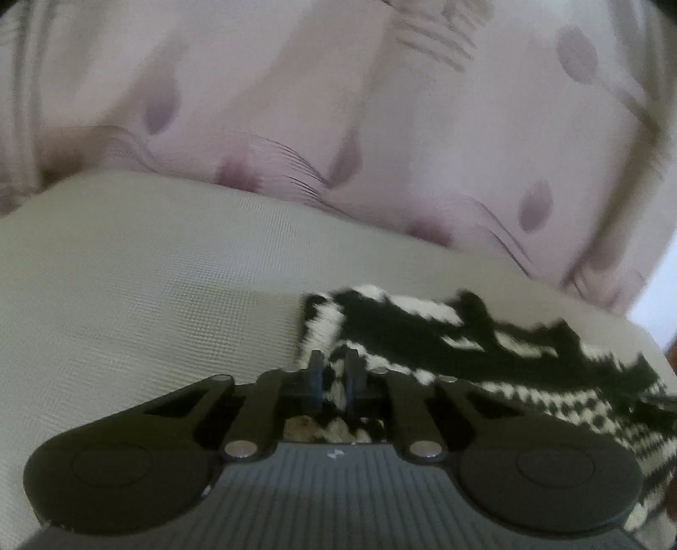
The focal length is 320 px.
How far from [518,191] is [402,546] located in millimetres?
420

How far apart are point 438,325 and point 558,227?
0.304 m

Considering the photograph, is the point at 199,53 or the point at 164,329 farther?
the point at 199,53

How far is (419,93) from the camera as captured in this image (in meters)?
0.273

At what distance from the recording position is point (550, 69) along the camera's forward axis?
237 mm

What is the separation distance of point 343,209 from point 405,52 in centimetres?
19.9

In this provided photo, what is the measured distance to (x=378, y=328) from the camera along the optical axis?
0.200m

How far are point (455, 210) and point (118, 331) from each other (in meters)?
0.377

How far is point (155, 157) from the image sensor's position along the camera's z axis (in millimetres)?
348

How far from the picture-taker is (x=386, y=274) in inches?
11.53

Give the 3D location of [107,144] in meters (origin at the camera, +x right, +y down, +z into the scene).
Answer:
(-0.313, -0.192, 0.316)

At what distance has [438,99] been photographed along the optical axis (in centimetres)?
27.6

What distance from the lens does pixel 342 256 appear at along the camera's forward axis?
301 millimetres

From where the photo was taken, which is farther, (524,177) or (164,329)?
(524,177)

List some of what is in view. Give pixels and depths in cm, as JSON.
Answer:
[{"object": "small black-and-white knitted garment", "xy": [487, 339], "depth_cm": 24.7}]

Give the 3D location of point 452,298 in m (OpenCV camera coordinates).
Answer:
(0.116, 0.016, 0.290)

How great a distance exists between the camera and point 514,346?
251 mm

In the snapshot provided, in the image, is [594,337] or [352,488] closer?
[352,488]
